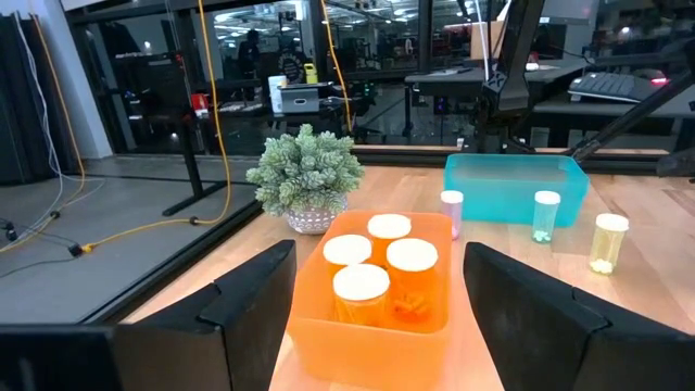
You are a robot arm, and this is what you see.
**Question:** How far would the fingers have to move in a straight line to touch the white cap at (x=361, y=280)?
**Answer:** ~18.3cm.

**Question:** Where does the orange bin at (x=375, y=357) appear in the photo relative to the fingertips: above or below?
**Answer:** Below.

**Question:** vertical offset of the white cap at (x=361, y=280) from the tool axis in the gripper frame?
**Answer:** 10.5cm down.

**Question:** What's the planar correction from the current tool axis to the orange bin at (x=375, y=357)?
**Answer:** 0.7cm to the right and 13.7cm down.

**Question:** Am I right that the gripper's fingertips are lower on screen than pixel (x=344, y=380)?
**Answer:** Nope.

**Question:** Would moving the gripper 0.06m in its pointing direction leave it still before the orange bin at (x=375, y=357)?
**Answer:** Yep.

